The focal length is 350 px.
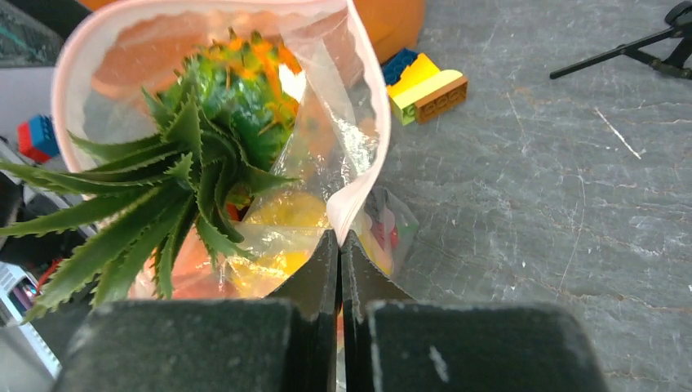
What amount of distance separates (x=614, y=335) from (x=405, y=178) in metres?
0.224

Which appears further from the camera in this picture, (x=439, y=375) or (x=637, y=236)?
(x=637, y=236)

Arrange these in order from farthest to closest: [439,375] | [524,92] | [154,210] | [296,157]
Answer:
[524,92]
[296,157]
[154,210]
[439,375]

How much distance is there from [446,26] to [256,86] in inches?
15.63

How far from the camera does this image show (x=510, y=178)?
35.5 cm

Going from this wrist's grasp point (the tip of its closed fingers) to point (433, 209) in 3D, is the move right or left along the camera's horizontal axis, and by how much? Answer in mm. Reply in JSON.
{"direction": "right", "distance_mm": 93}

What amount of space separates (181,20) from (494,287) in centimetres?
30.5

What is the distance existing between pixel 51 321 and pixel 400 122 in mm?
458

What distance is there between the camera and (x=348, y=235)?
13.2 centimetres

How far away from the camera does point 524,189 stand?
0.347 m

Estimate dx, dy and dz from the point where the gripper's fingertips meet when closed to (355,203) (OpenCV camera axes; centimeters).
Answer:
(0.6, -1.4, -2.0)

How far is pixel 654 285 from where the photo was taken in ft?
0.944

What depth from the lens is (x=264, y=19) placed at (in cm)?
15.6

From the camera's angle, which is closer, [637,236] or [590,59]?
[637,236]

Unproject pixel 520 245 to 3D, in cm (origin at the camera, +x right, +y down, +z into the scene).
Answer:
(16.3, 4.5, 32.5)

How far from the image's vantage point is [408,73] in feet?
1.327

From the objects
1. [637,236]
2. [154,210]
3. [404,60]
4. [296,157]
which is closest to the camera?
[154,210]

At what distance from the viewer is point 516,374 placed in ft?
0.098

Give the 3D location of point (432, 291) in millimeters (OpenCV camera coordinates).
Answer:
(82, 87, 324)

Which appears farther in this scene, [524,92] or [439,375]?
[524,92]

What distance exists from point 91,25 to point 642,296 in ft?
1.336

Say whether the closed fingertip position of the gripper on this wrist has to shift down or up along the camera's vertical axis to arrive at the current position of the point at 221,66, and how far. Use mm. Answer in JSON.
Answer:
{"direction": "up", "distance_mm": 75}

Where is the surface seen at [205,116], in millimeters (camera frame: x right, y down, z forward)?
(-61, -35, 154)

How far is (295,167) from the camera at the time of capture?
0.524 feet

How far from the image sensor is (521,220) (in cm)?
33.5

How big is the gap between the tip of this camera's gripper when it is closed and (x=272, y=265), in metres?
0.031

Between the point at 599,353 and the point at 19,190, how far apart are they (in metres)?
0.577
